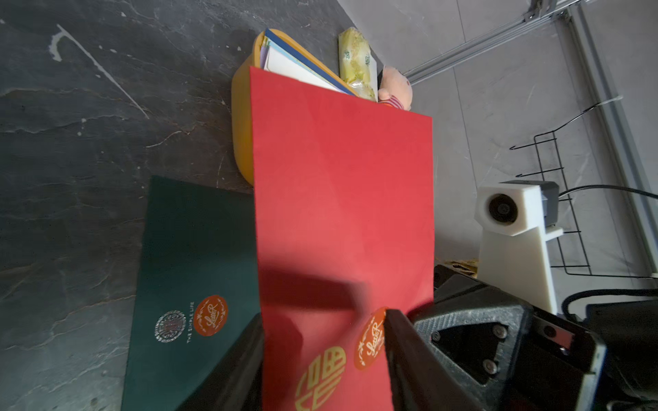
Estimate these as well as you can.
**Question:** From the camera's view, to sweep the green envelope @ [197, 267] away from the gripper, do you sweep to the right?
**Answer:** No.

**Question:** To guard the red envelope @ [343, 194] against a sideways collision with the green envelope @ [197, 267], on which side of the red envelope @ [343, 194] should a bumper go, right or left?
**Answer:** Left.

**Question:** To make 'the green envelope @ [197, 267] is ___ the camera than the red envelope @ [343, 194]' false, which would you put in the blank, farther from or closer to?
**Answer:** Closer to.

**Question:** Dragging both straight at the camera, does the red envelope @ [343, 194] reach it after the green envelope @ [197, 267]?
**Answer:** No.

